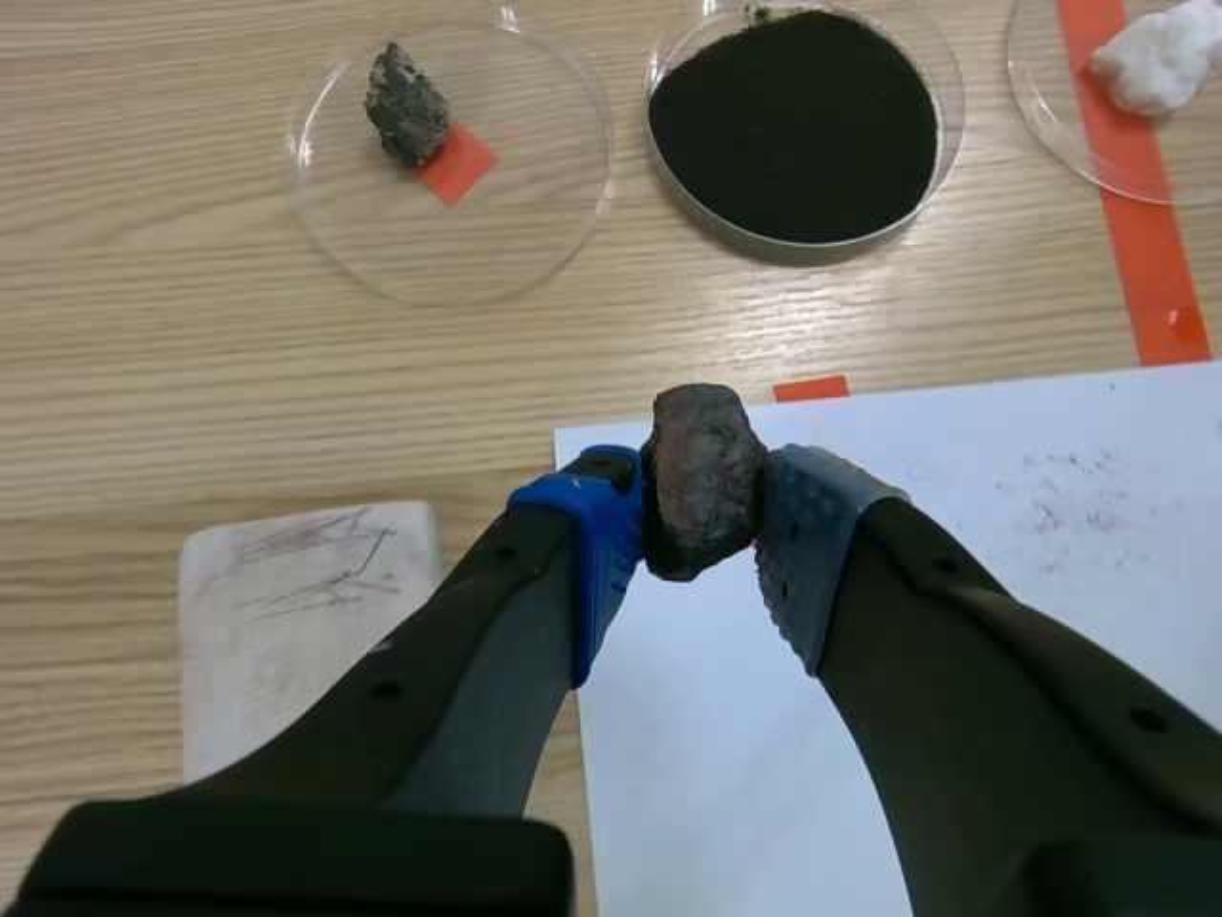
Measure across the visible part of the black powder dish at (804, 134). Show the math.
Physical size: about 9.0 cm
Opposite edges: (652, 133), (959, 133)
Apparent size = 959 - 652 = 307 px
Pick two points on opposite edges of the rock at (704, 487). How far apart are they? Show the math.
Physical size: about 3.2 cm
Opposite edges: (704, 384), (704, 568)
Apparent size = 568 - 384 = 184 px
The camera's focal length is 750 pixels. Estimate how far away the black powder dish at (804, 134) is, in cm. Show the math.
Depth = focal length * physical size / apparent size = 750 * 9.0 / 307 = 22.0 cm
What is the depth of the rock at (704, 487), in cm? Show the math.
Depth = focal length * physical size / apparent size = 750 * 3.2 / 184 = 13.0 cm
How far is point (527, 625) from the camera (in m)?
0.099
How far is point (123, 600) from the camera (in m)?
0.191
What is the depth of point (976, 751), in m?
0.086
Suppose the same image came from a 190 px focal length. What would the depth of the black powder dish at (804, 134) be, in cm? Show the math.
Depth = focal length * physical size / apparent size = 190 * 9.0 / 307 = 5.6 cm
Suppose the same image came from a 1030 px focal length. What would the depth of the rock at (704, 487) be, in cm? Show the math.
Depth = focal length * physical size / apparent size = 1030 * 3.2 / 184 = 17.9 cm
